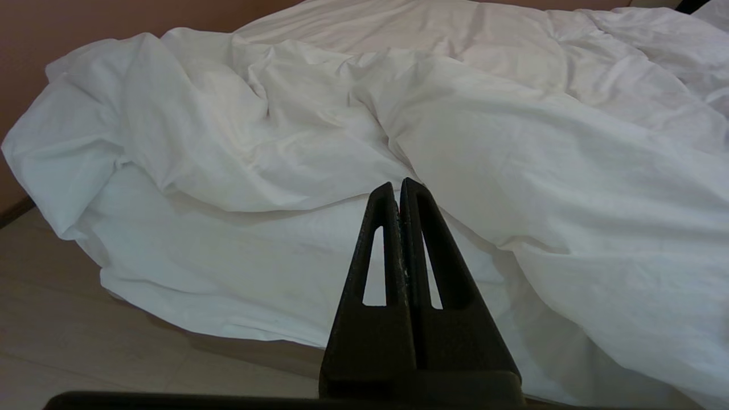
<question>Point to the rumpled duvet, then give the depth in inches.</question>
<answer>(512,148), 17.2in</answer>
